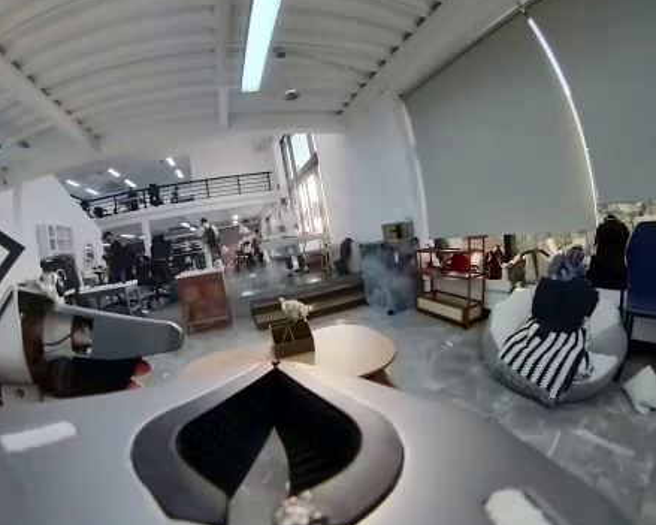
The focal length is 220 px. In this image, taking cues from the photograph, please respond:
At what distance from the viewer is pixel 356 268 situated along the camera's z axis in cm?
377.5

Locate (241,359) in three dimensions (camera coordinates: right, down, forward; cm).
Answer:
(-39.7, 47.3, 97.6)

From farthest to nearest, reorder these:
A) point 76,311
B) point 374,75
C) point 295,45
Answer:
point 374,75 > point 295,45 > point 76,311

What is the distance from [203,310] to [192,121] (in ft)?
8.50

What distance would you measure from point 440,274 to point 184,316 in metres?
2.94

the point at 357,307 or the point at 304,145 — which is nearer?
the point at 357,307

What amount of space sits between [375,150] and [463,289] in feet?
6.79

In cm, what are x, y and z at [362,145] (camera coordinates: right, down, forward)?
(56.0, -171.2, 315.7)

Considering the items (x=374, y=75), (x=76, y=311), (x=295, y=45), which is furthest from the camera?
(x=374, y=75)

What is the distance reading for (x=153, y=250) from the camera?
2856 mm

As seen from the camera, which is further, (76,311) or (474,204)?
(474,204)

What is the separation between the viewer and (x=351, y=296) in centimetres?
309.3

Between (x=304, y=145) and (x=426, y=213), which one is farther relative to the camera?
(x=304, y=145)

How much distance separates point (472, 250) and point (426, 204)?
90.3 centimetres

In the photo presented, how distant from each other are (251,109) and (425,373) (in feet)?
11.45

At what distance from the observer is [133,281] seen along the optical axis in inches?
90.45

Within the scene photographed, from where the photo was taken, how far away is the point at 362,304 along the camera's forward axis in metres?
3.00

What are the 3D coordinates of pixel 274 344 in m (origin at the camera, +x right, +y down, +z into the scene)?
(-0.234, 0.378, 0.976)

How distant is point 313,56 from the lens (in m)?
1.88

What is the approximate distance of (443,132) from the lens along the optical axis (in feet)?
7.04

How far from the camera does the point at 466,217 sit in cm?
218.3

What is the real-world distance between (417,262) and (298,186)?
296.2 cm

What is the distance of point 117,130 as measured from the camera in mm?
1873
